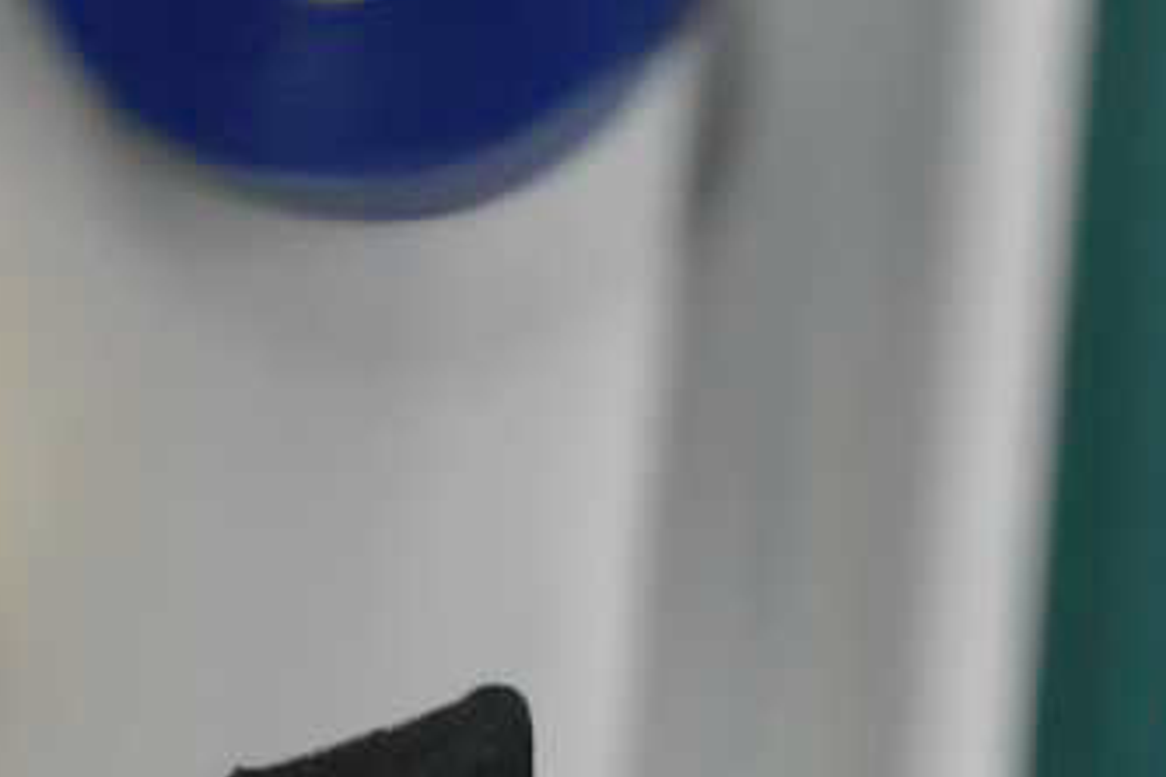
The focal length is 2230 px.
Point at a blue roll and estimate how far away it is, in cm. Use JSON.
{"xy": [418, 92], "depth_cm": 23.1}
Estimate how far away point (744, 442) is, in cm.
24.7
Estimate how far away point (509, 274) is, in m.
0.249
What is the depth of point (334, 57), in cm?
23.1
